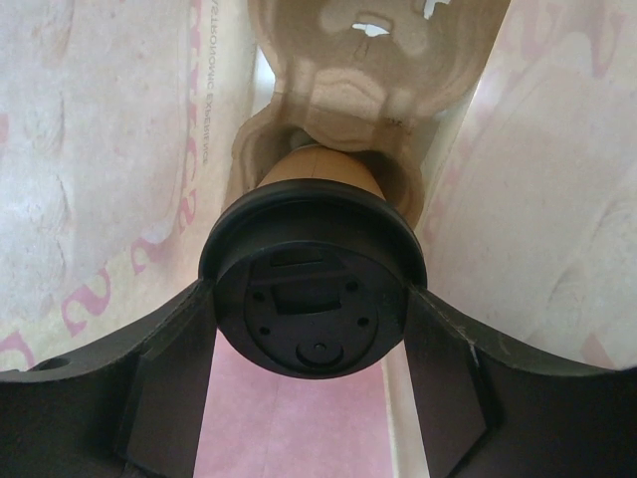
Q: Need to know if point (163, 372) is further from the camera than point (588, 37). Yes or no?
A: No.
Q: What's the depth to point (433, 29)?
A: 7 inches.
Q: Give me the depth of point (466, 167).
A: 8 inches.
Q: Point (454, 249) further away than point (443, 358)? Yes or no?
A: Yes.
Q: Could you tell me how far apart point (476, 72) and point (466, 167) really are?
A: 2 inches.
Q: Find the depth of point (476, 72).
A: 7 inches.
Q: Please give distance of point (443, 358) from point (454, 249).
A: 6 inches.
